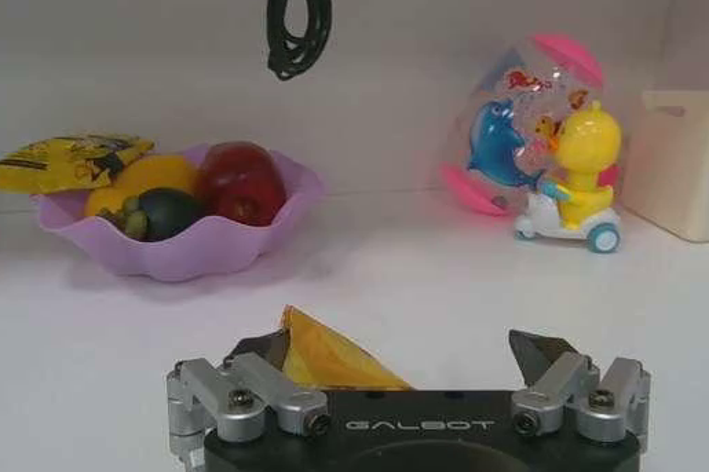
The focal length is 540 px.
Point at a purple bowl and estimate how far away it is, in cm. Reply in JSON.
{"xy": [218, 244], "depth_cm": 36.5}
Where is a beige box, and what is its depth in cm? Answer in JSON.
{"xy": [706, 161], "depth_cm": 46.6}
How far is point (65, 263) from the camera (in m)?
0.408
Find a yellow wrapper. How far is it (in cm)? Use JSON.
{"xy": [68, 161], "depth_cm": 41.4}
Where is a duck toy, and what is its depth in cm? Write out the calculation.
Pixel: (569, 208)
Opposite edges: (566, 238), (590, 105)
Size in pixels = √((590 − 566)² + (238 − 105)²) = 135 px
Real size ≈ 11.3 cm
Depth = focal length × real size / size in pixels = 540 × 11.3 / 135 = 45.2 cm
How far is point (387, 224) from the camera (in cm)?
50.5
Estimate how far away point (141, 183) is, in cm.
42.4
